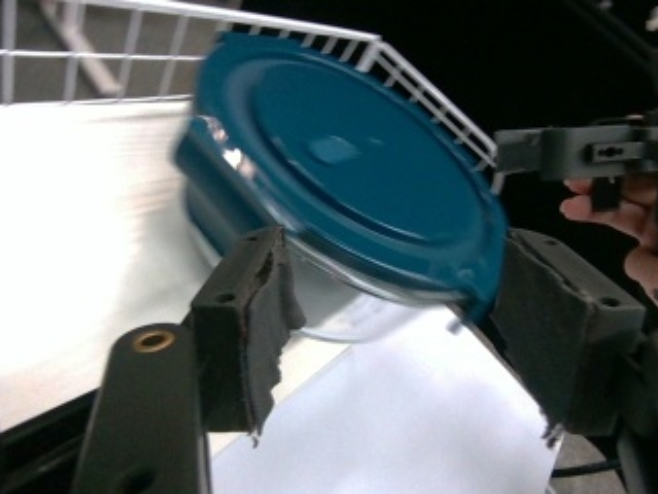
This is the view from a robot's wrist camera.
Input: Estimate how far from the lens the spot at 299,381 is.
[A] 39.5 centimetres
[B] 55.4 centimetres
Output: [A]
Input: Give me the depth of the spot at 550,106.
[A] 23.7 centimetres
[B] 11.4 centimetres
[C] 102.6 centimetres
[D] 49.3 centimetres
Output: [C]
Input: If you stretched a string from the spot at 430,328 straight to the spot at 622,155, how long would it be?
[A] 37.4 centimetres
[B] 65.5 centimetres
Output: [A]
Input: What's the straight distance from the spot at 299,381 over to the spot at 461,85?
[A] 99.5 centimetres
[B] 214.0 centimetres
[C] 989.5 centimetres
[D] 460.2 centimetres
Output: [A]
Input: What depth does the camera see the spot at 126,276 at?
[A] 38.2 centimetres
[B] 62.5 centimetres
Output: [A]
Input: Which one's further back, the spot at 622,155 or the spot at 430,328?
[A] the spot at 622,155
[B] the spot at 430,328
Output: [B]
